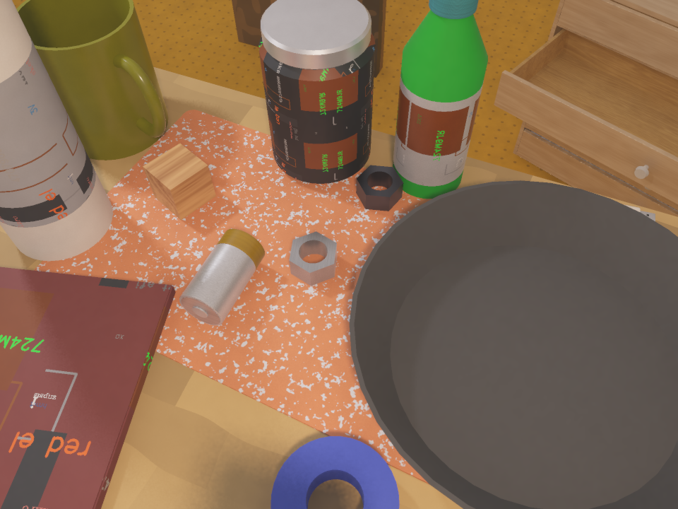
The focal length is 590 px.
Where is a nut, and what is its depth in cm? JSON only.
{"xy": [381, 179], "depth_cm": 47.7}
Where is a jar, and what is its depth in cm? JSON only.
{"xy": [318, 86], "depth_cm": 40.0}
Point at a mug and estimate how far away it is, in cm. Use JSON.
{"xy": [99, 72], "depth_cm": 44.1}
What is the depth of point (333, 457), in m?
0.338
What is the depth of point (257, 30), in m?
2.110
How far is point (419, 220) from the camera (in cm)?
41.2
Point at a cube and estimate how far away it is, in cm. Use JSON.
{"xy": [180, 181], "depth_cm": 44.1}
